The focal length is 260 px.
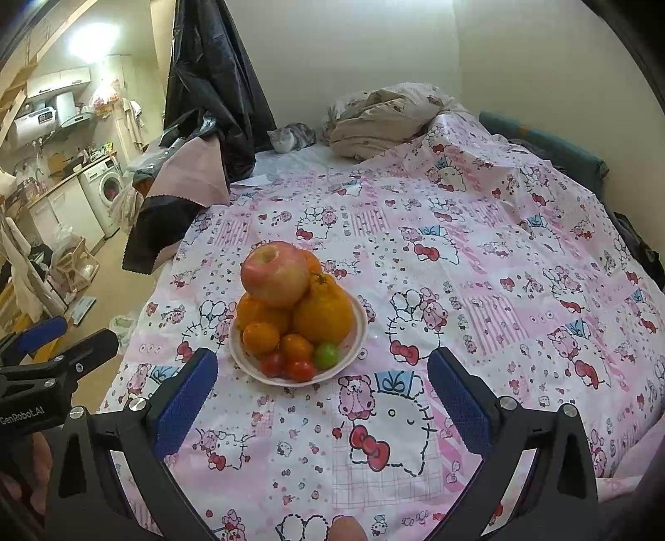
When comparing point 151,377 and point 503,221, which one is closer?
point 151,377

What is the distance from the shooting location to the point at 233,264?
0.51 metres

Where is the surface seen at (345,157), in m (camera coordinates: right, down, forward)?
(0.104, -0.529, 1.046)

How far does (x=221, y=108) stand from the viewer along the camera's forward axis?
71.3 centimetres

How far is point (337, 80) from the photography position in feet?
4.01

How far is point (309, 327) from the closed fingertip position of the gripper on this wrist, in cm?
19.0

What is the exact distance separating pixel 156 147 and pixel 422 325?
115.4 centimetres

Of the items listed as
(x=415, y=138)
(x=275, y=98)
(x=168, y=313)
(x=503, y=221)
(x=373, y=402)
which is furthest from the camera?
(x=275, y=98)

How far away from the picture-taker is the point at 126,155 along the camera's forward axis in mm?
2069

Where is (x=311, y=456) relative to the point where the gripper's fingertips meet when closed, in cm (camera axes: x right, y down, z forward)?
(-1.2, 15.9, 10.1)

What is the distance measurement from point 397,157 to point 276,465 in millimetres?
937

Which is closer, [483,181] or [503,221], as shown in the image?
[503,221]

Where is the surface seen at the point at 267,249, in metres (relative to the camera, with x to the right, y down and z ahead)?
(-0.065, -0.032, 0.302)

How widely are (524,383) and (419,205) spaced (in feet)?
1.59

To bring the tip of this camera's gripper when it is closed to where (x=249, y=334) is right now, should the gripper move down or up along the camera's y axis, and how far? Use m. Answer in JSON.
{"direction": "down", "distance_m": 0.033}

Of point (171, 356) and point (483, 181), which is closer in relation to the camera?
point (171, 356)

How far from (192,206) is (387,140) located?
711 millimetres

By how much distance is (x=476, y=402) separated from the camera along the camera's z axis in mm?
68

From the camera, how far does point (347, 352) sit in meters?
0.33

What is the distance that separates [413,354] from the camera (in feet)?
1.06

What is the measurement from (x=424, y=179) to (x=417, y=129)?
0.23 m

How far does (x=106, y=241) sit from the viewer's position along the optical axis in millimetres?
2004

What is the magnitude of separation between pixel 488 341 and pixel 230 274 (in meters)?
0.47

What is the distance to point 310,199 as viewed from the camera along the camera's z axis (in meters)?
0.70

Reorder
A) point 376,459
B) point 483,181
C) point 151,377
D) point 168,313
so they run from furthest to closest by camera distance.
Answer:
point 483,181 → point 168,313 → point 151,377 → point 376,459

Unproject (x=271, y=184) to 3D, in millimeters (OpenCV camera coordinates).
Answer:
(-181, -326, 857)

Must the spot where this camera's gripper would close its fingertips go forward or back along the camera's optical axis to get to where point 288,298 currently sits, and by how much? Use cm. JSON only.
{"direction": "forward", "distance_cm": 16.5}
